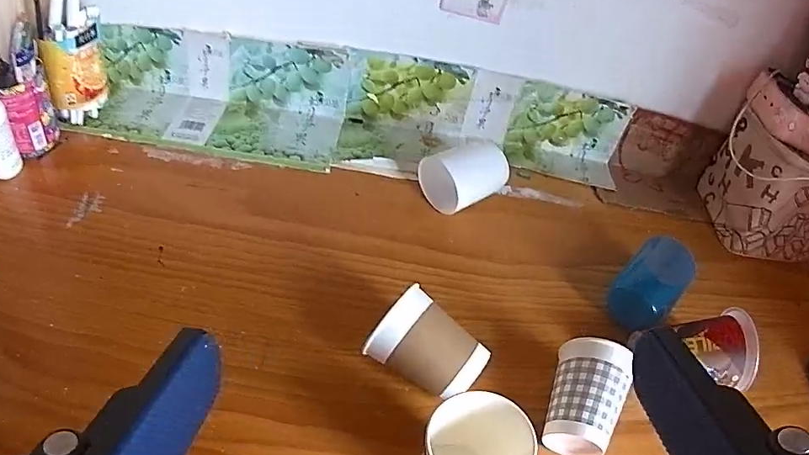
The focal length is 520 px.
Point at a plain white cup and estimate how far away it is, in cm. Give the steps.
Location: (469, 173)
Edge pixels: (424, 193), (503, 153)
Apparent size = √((503 − 424)² + (193 − 153)²) = 89 px
Physical size ≈ 10.0 cm
Distance = focal length × physical size / apparent size = 520 × 10.0 / 89 = 58.4 cm
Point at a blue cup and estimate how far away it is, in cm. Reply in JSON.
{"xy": [641, 294], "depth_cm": 45.8}
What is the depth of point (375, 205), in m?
0.550
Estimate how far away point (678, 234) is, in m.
0.614
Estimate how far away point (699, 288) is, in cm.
54.8
